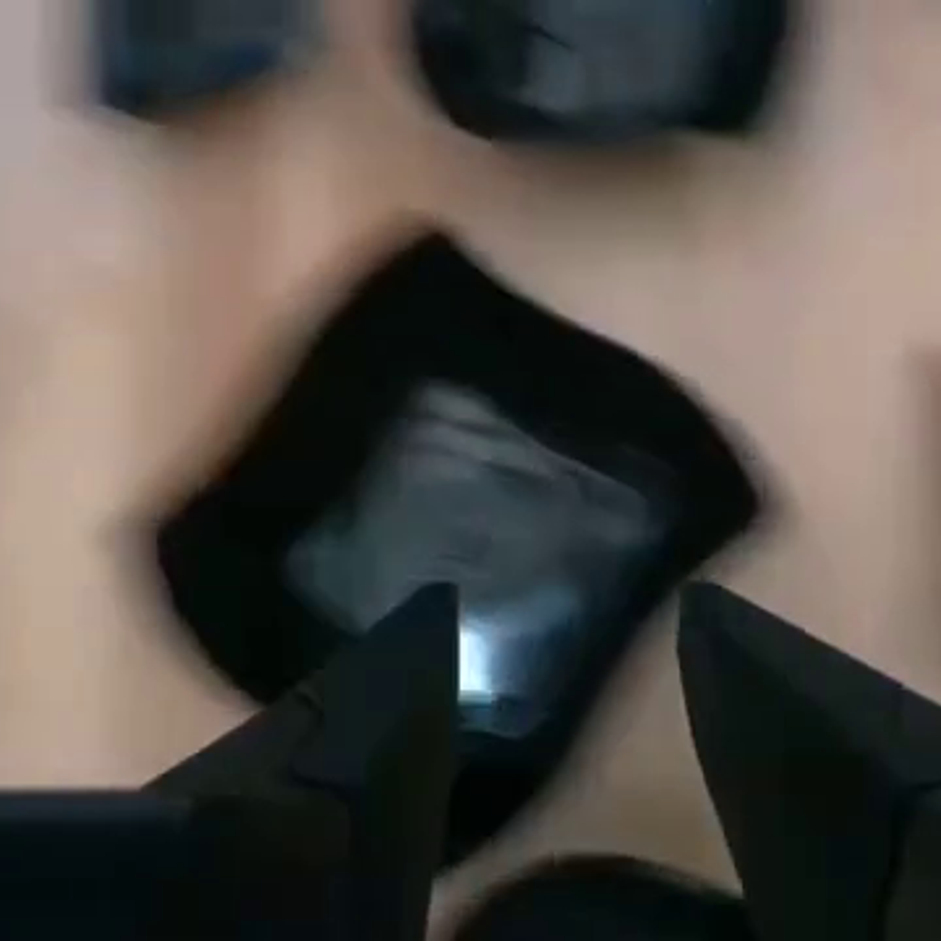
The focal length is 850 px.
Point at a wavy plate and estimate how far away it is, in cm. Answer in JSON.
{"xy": [450, 534], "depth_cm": 16.9}
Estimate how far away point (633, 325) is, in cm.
17.0
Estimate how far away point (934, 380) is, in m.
0.156
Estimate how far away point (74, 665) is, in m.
0.180
